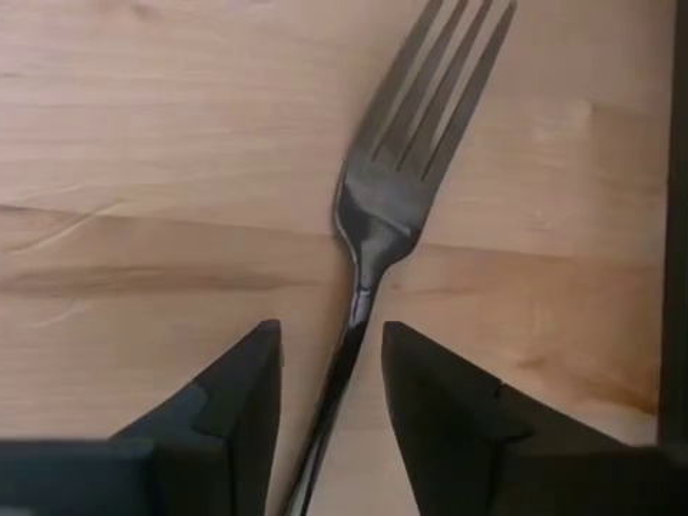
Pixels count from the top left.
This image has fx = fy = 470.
Is the tool center point of the end effector to the left of the fork at column 384, row 215? (Y/N)
Y.
Does the gripper undershoot the fork at column 384, row 215 with its fingertips when it advances 3 cm in its pointing direction? (Y/N)
N.
